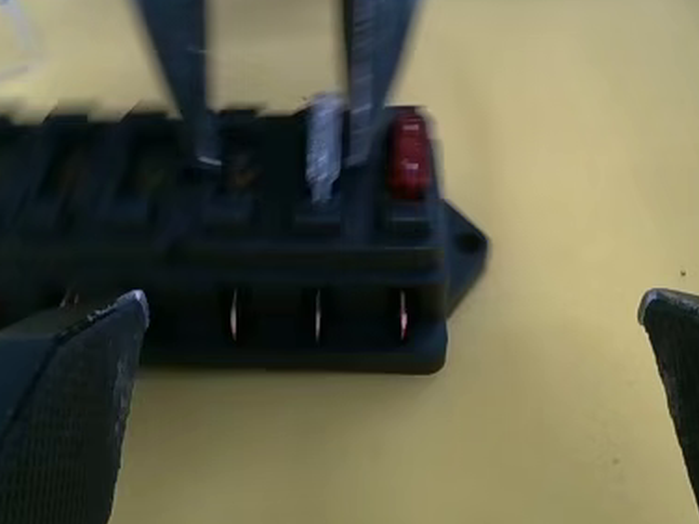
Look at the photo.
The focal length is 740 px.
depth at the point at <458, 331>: 0.142 meters
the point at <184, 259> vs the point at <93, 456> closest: The point at <93, 456>
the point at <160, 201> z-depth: 0.126 meters
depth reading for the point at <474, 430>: 0.128 meters
